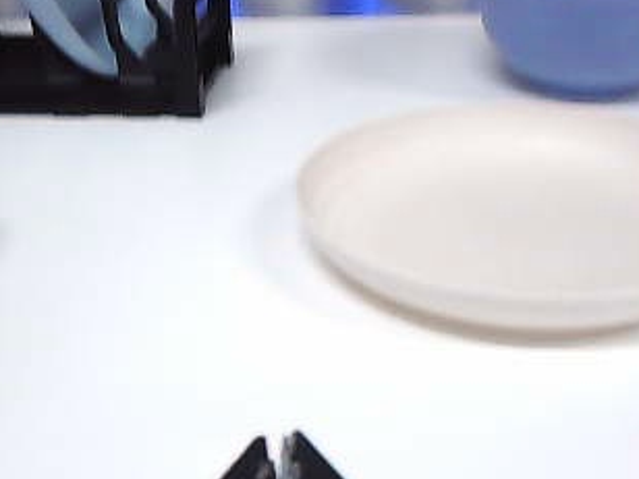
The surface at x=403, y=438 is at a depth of 31 centimetres.
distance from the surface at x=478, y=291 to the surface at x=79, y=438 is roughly 15 centimetres
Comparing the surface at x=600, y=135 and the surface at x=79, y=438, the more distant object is the surface at x=600, y=135.
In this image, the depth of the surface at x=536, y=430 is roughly 31 centimetres.
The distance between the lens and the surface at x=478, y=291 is 34 centimetres.
